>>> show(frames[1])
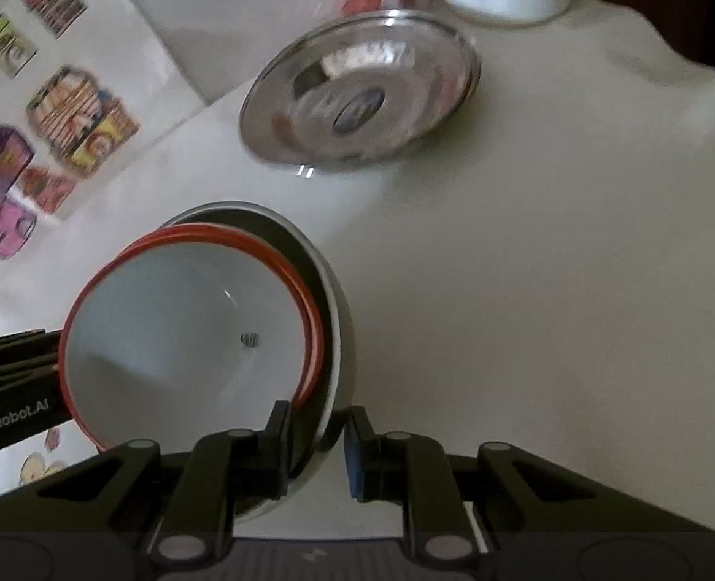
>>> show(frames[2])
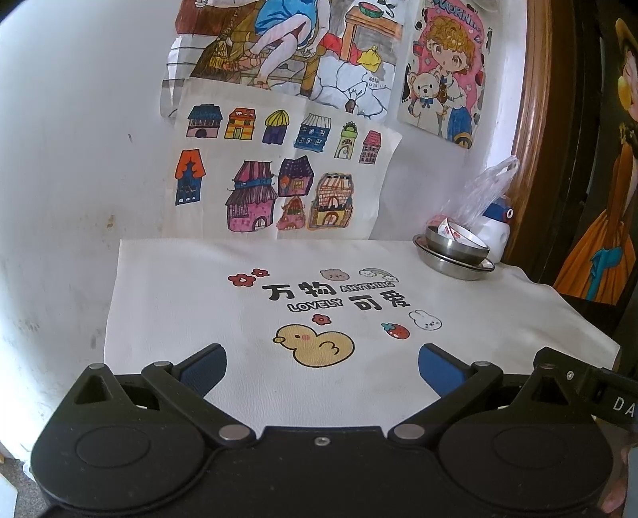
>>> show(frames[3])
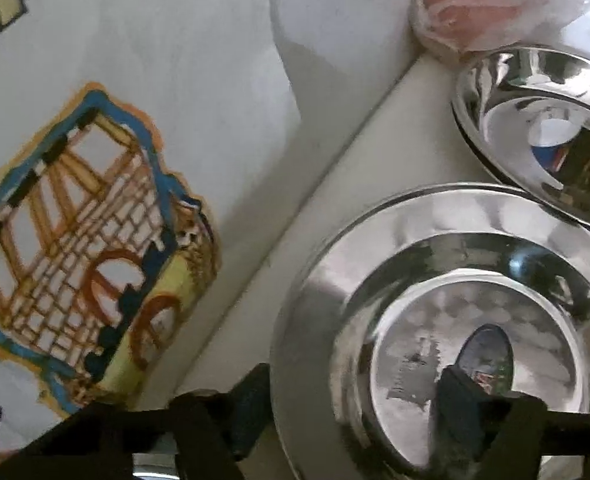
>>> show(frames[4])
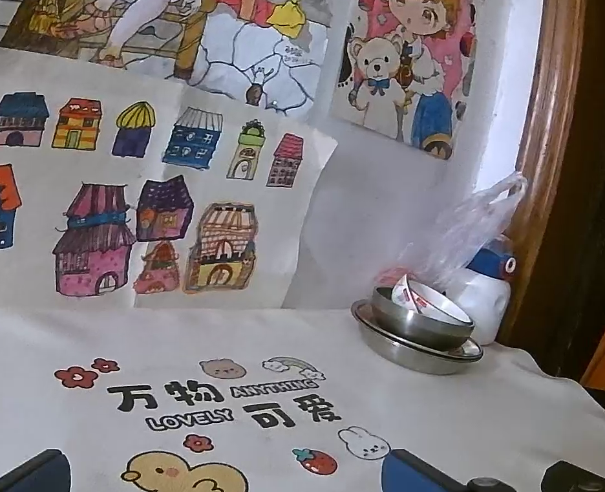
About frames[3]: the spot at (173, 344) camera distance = 16.0 cm
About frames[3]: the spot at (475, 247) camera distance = 17.7 cm
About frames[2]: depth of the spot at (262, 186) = 44.6 cm
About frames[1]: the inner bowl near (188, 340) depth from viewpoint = 14.5 cm
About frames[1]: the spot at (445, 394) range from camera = 21.5 cm
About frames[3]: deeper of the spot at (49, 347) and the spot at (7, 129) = The spot at (49, 347)
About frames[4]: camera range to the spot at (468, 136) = 75.1 cm
